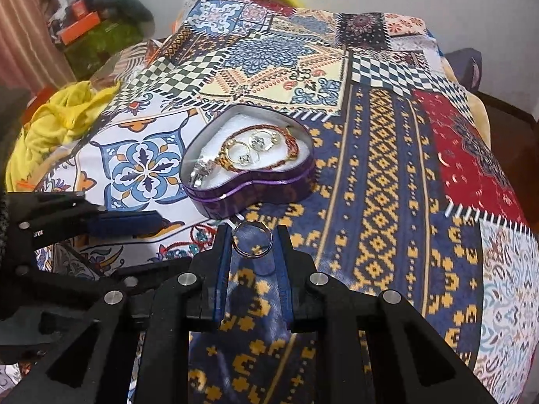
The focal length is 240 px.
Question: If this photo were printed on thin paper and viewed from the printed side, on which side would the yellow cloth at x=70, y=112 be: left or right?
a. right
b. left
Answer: b

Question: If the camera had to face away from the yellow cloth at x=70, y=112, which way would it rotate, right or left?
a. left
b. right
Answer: b

